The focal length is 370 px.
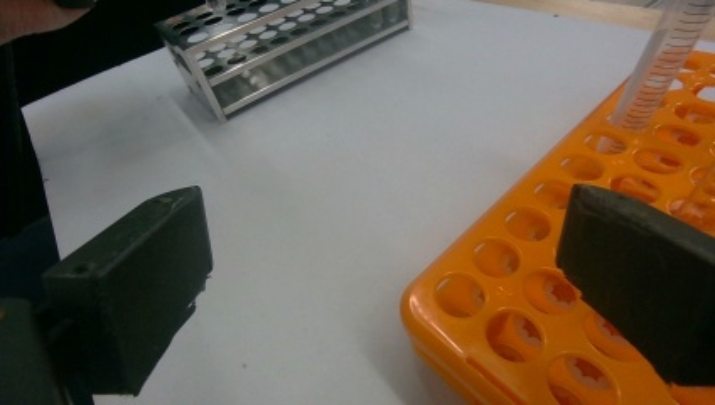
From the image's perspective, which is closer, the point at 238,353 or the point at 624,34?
the point at 238,353

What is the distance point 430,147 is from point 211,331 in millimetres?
189

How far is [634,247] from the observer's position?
0.218 feet

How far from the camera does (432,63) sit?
359 mm

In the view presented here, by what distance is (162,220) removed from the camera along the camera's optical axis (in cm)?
7.2

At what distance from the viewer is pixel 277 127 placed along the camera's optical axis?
0.327m

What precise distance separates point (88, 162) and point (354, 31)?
292 mm

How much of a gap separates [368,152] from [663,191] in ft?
0.588

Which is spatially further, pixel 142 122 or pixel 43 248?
pixel 142 122

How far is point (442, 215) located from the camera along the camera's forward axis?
22.7 centimetres

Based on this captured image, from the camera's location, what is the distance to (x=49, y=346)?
2.07 inches

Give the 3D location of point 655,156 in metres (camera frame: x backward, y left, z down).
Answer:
(-0.168, -0.138, -0.021)

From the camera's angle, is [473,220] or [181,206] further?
[473,220]

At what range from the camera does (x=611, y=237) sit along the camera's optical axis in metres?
0.071

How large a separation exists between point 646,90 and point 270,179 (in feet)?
0.759

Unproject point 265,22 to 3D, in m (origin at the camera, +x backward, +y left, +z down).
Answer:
(-0.324, 0.081, -0.159)

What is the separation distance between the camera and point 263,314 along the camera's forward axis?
201 mm
